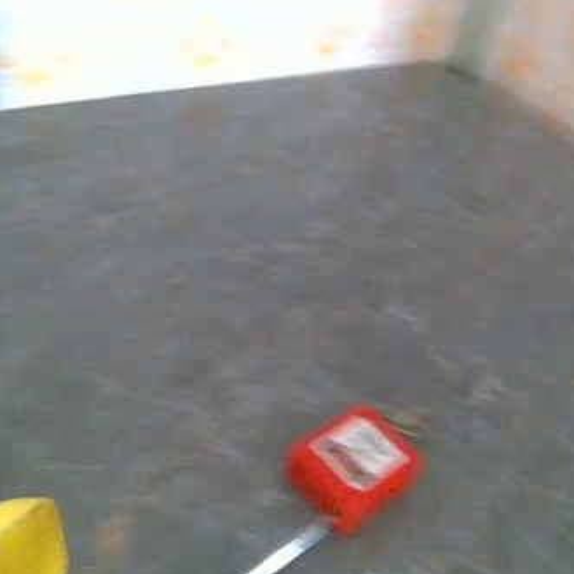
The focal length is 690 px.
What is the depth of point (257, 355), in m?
0.357
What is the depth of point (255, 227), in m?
0.447
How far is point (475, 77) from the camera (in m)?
0.800
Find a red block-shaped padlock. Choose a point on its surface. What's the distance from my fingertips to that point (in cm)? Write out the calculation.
Where the fingertips would meet: pixel (333, 531), depth ≈ 9.4 cm
Red block-shaped padlock: pixel (355, 463), depth ≈ 29.1 cm
Forward = object depth - fingertip depth = 29.1 - 9.4 = 19.7 cm
Right of the fingertips ≈ 1.2 cm
Down from the fingertips ≈ 4.4 cm
Distance = sqrt(forward^2 + right^2 + down^2) = sqrt(19.7^2 + 1.2^2 + 4.4^2) = 20.2 cm
